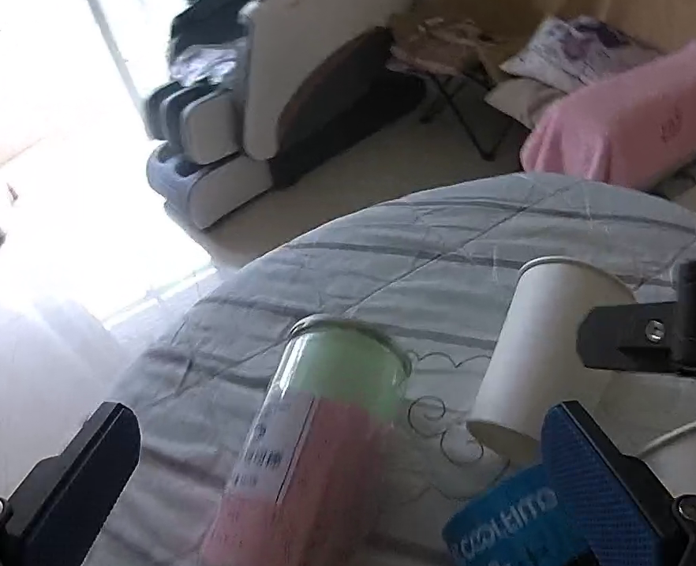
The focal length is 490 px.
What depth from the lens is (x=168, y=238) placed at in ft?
5.640

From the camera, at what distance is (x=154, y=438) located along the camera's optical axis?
274 mm

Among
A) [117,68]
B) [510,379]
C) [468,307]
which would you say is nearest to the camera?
[510,379]

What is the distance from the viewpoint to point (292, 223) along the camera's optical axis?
159.7cm

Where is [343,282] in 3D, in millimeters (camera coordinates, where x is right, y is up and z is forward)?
(-3, 1, 335)

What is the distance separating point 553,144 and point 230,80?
107.8 centimetres

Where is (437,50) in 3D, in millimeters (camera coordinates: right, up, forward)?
(299, 764, 1457)

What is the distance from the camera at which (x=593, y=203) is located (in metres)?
0.332

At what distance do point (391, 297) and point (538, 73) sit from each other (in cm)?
104.5

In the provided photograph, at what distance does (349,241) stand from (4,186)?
2792 mm

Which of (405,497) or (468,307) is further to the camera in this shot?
(468,307)

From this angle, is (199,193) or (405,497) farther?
(199,193)

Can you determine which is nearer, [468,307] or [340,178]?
[468,307]

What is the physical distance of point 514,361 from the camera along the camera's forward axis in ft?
0.678

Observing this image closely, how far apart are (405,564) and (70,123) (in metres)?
2.967

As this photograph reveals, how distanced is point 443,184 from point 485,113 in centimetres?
39.3

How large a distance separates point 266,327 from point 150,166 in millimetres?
1656

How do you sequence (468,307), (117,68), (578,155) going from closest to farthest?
(468,307), (578,155), (117,68)

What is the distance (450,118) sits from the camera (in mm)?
1845

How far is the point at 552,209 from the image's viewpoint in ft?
1.108

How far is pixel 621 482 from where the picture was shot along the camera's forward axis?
73 mm

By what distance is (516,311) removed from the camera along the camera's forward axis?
22.6 cm

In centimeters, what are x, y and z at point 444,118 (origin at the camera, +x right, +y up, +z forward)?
(39.3, 66.3, 186.0)
